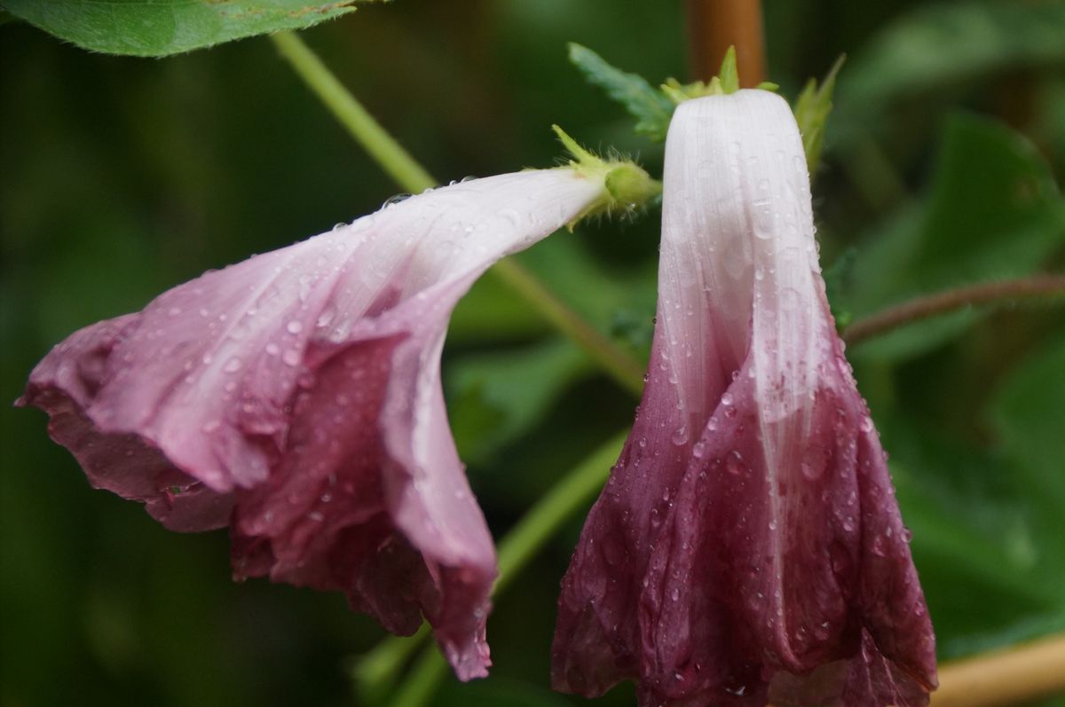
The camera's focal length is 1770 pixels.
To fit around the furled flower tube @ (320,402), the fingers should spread 0.034 m.
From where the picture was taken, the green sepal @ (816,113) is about 0.153 m away.
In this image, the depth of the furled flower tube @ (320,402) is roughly 0.125 m.
